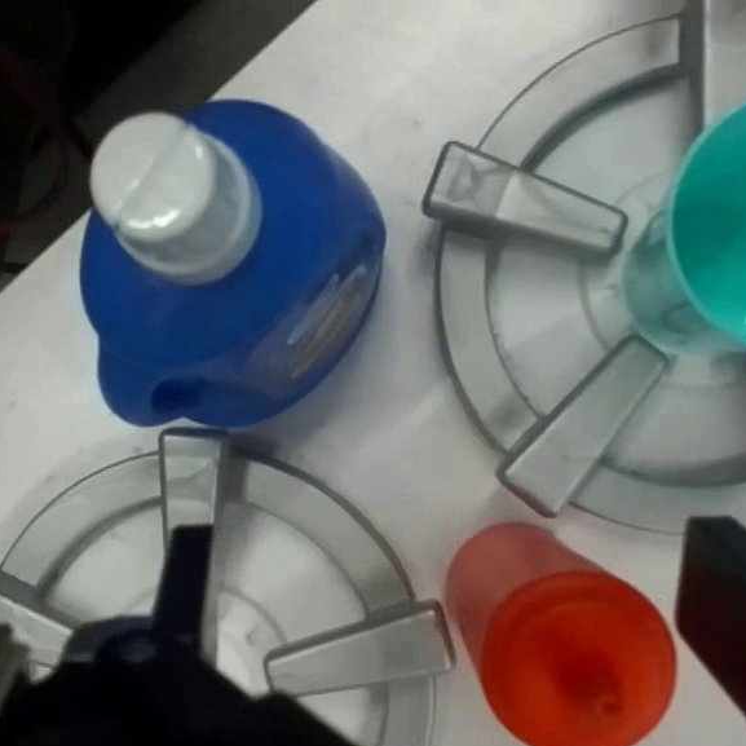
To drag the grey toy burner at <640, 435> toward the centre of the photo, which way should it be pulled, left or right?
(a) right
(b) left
b
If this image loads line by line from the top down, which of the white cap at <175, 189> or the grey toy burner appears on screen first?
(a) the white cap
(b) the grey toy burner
a
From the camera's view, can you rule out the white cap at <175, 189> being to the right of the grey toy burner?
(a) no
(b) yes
b
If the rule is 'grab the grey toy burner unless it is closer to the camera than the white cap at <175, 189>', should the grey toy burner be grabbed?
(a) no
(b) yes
b
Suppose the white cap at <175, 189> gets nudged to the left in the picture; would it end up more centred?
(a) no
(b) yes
a
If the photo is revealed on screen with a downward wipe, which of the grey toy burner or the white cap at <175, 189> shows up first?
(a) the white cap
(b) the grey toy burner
a
